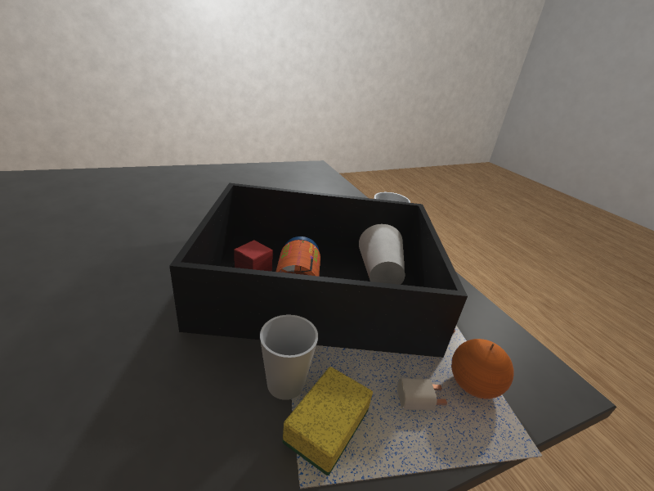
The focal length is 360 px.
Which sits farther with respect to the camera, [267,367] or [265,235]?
[265,235]

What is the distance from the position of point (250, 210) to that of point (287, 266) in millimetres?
221

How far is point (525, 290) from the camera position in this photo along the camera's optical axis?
196.4 cm

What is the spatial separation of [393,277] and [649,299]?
2.220 metres

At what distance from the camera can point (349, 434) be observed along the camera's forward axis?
398 millimetres

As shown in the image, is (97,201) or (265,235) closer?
(265,235)

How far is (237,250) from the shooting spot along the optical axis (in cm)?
64.1

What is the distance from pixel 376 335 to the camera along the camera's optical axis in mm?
522

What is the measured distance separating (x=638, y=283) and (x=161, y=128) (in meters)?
3.198

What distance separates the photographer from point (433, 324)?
0.509m

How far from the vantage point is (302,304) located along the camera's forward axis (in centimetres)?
49.6

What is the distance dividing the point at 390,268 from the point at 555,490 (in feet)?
3.328

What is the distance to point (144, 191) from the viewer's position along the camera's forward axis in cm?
92.6

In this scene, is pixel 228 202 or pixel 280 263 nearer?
pixel 280 263

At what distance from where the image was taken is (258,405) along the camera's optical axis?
444mm

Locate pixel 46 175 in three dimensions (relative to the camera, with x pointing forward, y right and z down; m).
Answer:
(0.947, -0.747, -0.186)

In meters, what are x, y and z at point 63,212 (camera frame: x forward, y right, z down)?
(0.794, -0.588, -0.074)

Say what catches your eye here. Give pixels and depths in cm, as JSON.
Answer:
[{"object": "plug", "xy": [418, 394], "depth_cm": 45.2}, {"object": "cube", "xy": [253, 257], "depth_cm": 62.7}, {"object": "sponge", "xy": [327, 419], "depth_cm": 39.5}, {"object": "cup", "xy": [382, 254], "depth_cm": 63.0}]
